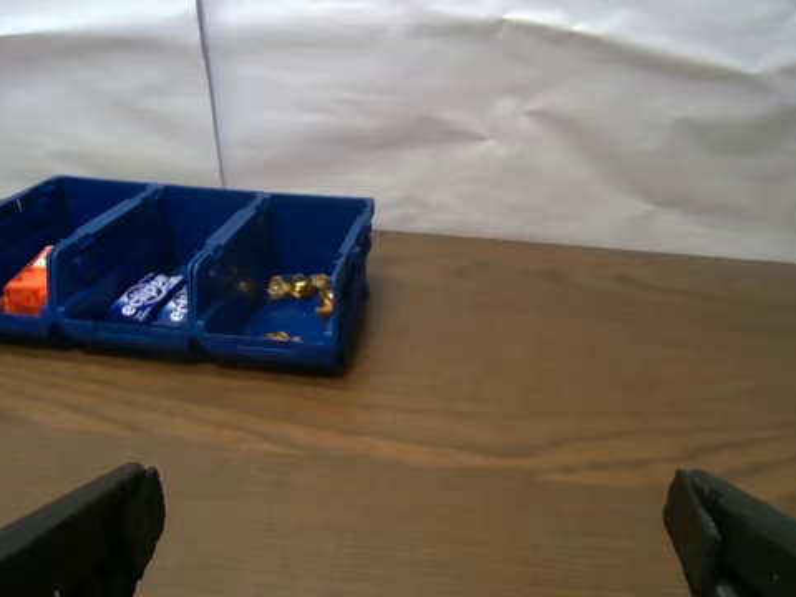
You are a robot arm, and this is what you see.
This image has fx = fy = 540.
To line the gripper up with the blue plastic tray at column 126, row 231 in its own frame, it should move 241 mm to the left and 80 mm down.
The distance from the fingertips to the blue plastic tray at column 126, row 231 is 417 mm.
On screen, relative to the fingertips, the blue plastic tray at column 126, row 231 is higher.
